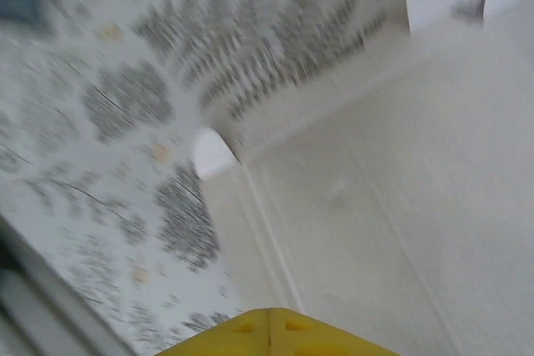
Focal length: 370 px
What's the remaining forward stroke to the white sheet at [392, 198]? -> roughly 7.8 centimeters
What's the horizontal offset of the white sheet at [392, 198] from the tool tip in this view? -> right 5.8 centimeters
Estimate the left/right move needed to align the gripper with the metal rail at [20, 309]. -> left 16.2 centimeters
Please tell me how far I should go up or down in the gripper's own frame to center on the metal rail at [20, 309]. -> down 10.2 centimeters
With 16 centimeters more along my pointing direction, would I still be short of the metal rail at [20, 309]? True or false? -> false
